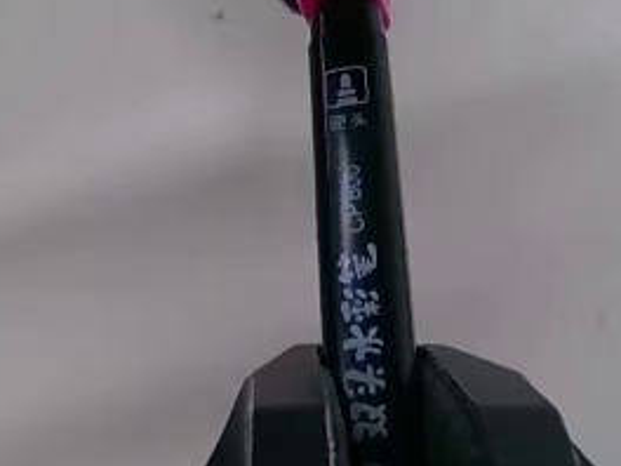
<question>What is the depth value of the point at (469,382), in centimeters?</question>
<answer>The depth is 8.1 cm.</answer>
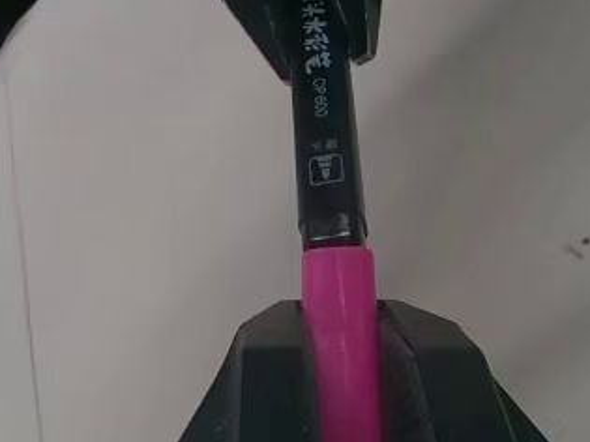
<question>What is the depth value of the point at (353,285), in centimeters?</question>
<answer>The depth is 9.8 cm.</answer>
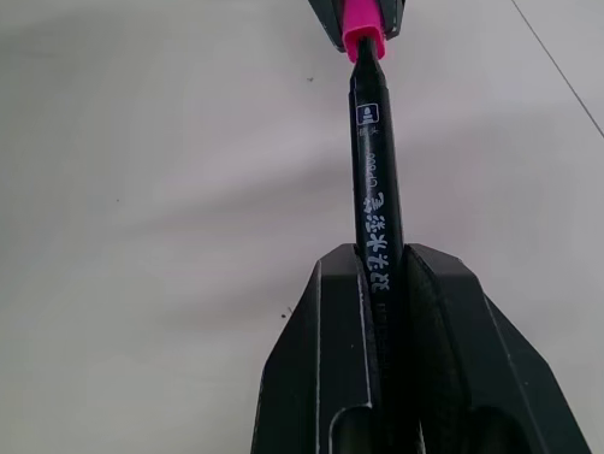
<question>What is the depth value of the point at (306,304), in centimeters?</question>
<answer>The depth is 7.5 cm.</answer>
